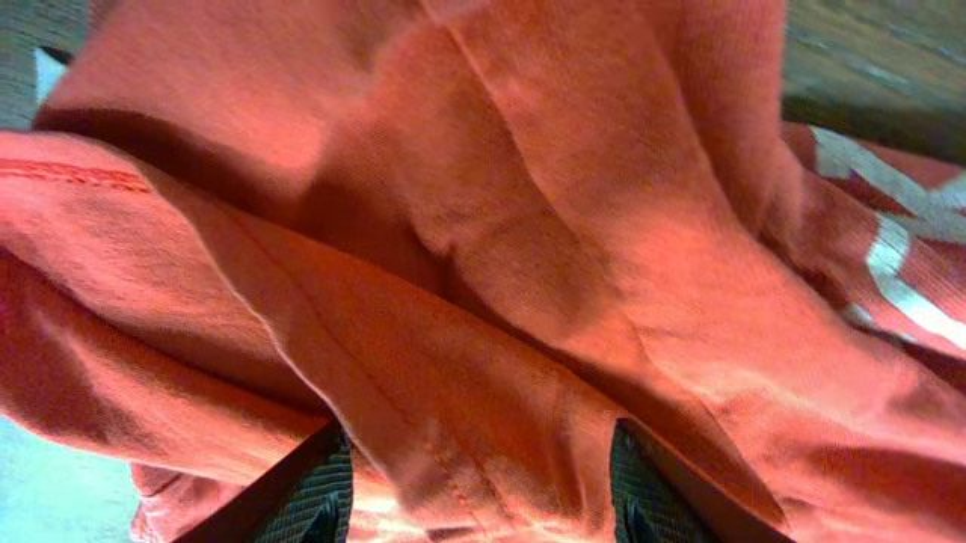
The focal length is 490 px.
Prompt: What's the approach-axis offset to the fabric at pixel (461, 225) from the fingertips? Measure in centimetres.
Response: 2.7

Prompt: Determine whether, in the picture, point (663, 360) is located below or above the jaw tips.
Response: above

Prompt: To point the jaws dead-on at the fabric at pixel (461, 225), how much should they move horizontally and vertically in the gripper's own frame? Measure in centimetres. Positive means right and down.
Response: -0.4, -3.5

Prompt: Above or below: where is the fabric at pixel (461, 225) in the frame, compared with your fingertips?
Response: above

